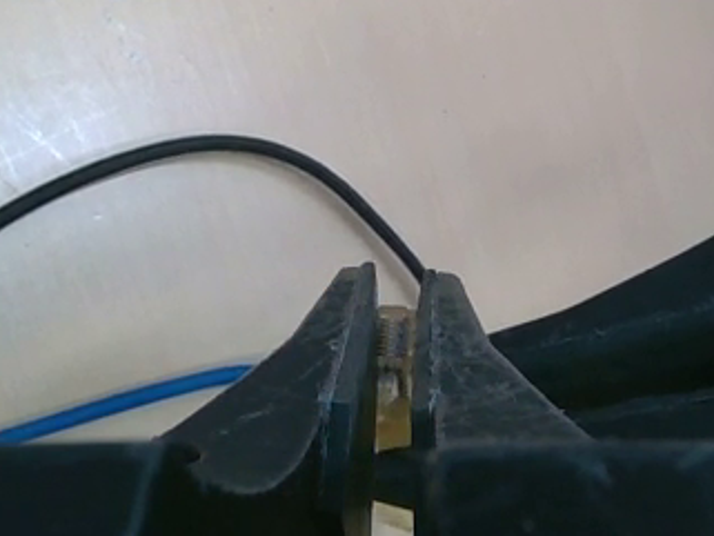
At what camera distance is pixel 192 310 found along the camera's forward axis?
31.7 cm

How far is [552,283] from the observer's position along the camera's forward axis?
45.1 cm

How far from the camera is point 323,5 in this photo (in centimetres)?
36.9

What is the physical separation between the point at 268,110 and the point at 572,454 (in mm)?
322

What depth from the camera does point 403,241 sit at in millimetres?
385

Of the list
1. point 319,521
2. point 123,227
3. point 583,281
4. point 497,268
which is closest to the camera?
point 319,521

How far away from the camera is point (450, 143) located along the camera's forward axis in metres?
0.411

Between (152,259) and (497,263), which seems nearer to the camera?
(152,259)

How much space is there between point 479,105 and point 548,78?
6.5 cm

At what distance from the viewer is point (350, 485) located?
96mm

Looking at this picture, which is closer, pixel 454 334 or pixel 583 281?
pixel 454 334

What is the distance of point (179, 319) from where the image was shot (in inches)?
12.30

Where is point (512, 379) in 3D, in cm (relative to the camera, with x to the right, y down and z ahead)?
(1.7, 1.2, 9.5)

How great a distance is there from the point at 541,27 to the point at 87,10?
10.28 inches

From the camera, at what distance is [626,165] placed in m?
0.510

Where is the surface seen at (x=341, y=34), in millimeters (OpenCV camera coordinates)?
(-6, -102, 373)

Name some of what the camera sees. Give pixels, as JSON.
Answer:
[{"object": "clear plug", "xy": [385, 392]}, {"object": "black cable", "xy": [163, 154]}]

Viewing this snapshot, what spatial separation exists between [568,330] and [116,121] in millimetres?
199
